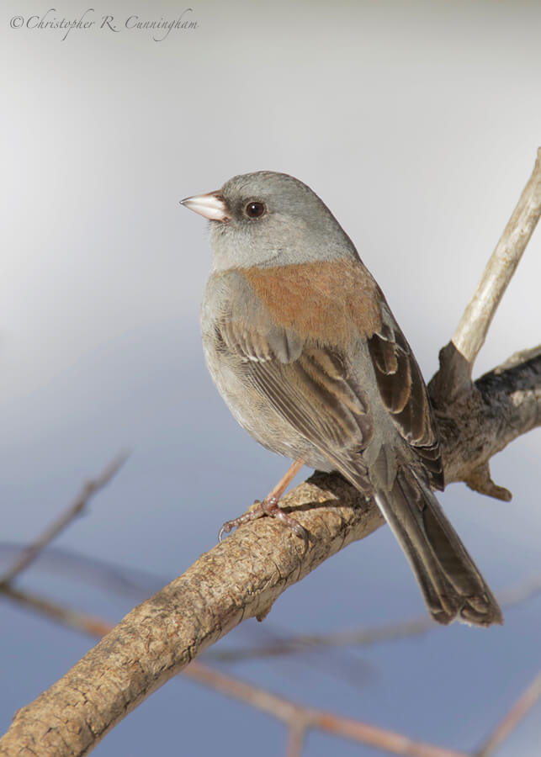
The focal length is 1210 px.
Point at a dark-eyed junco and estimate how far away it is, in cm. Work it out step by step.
Position in the image: (327, 373)
Edge pixels: (223, 187), (479, 625)
Size in the image = √((479 - 223)² + (625 - 187)²) = 507 px
Physical size ≈ 13.3 cm
Depth = focal length × physical size / size in the image = 1210 × 13.3 / 507 = 31.7 cm
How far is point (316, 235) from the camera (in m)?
0.353
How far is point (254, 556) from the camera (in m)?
0.289
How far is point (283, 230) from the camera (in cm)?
35.2
